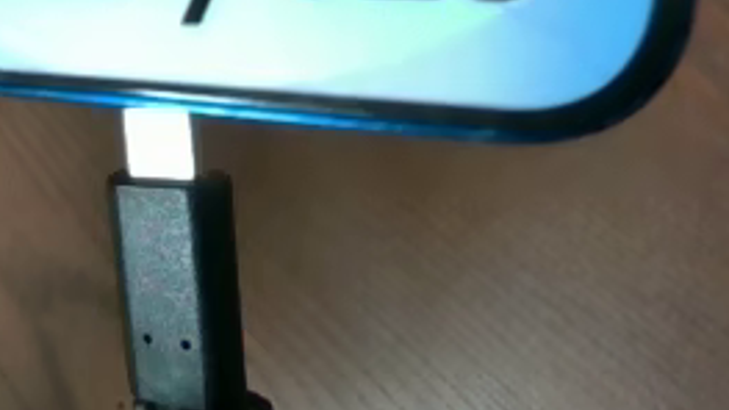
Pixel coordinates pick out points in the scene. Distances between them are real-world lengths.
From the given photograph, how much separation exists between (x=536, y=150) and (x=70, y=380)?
213 mm

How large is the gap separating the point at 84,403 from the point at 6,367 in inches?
1.84

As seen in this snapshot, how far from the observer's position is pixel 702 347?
0.296 metres

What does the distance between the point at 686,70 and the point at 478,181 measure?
72 mm

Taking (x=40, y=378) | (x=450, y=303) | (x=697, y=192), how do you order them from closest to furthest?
(x=697, y=192)
(x=450, y=303)
(x=40, y=378)

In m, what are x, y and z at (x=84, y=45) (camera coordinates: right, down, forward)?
(-0.024, -0.014, 0.074)

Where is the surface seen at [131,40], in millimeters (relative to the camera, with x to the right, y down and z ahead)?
(-19, -14, 73)

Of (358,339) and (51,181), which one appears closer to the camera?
(358,339)

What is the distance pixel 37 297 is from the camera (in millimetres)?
386

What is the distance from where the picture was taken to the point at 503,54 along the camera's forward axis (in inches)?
2.62

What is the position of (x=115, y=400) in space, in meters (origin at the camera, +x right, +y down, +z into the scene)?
(-0.104, 0.082, 0.368)

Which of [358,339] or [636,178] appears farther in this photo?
[358,339]

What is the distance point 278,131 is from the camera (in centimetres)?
35.1

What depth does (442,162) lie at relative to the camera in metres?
0.328

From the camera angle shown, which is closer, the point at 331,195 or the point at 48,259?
the point at 331,195

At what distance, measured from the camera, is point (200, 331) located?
0.087 m

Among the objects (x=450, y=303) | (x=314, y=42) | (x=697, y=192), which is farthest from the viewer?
(x=450, y=303)

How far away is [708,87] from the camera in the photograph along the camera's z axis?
0.301 metres

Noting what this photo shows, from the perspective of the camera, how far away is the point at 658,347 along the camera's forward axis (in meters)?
0.301

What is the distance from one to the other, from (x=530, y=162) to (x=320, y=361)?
10.3 cm

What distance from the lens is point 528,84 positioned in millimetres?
66

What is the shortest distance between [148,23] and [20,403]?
14.03 inches

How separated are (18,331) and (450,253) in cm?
19.9
